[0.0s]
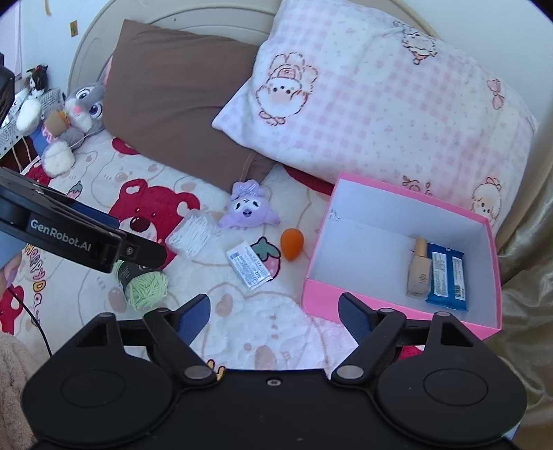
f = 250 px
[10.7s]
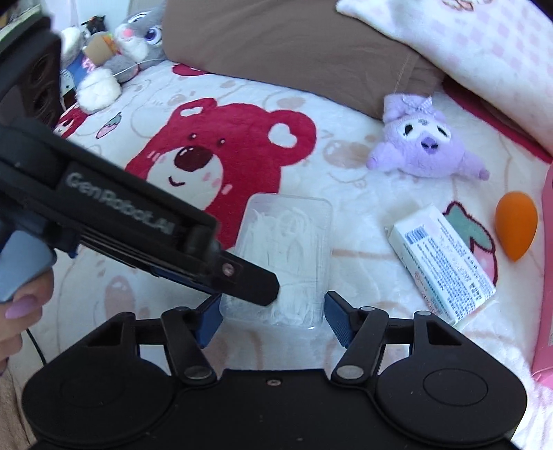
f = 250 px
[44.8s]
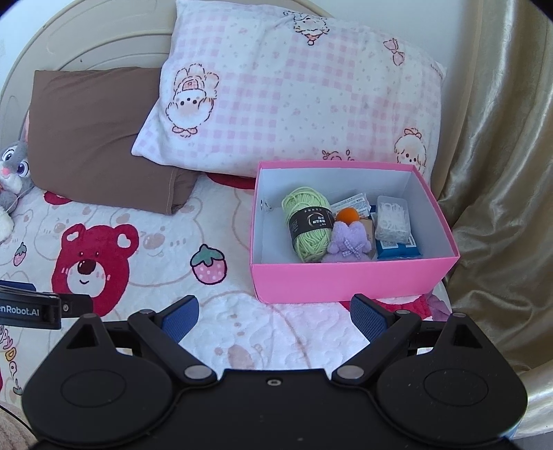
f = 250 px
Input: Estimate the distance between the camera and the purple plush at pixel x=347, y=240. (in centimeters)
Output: 35.2 centimeters
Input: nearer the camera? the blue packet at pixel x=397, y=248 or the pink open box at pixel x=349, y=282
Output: the pink open box
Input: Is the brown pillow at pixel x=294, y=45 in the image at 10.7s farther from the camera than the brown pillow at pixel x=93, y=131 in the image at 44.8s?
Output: no
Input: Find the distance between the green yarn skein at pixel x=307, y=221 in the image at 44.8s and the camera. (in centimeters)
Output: 38.5 centimeters
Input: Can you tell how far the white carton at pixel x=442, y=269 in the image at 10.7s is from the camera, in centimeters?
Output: 13.2 centimeters
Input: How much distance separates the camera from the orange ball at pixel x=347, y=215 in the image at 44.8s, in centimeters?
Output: 39.5 centimeters
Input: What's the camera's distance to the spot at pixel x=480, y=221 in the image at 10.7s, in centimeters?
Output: 15.6 centimeters
